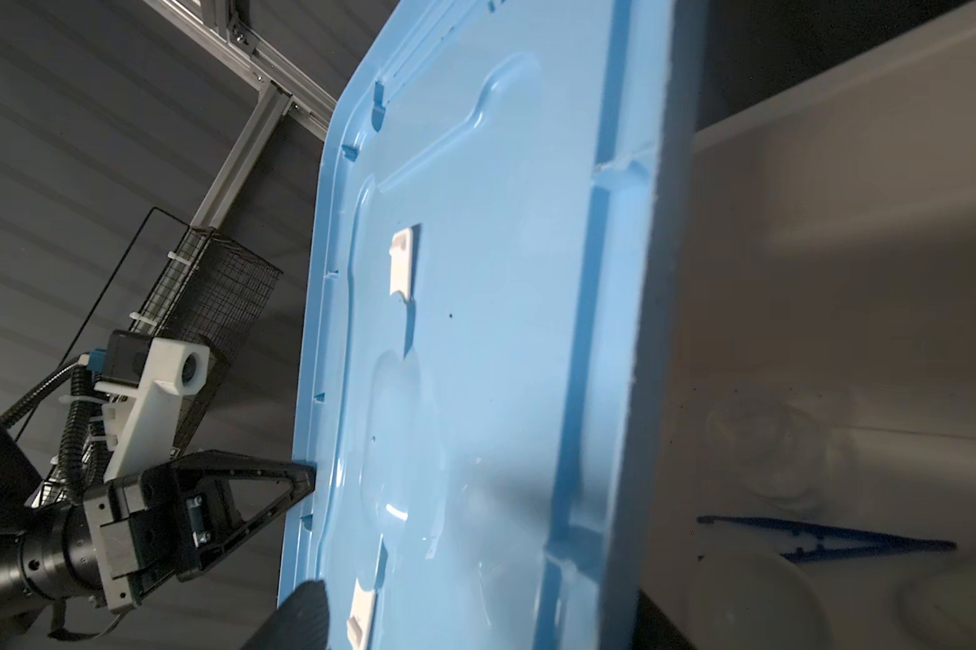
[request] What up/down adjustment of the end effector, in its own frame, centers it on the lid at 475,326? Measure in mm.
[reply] up 42 millimetres
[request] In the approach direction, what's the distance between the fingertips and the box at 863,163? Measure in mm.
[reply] around 76 millimetres
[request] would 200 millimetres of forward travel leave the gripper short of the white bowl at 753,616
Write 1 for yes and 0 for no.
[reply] 0
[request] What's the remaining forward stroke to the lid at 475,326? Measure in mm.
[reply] around 53 millimetres
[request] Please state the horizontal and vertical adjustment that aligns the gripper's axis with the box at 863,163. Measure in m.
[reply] right 0.122 metres and up 0.081 metres
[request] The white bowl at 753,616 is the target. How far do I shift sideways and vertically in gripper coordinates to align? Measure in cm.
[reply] right 15.5 centimetres and down 12.6 centimetres
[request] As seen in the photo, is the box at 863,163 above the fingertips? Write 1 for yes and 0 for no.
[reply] 1
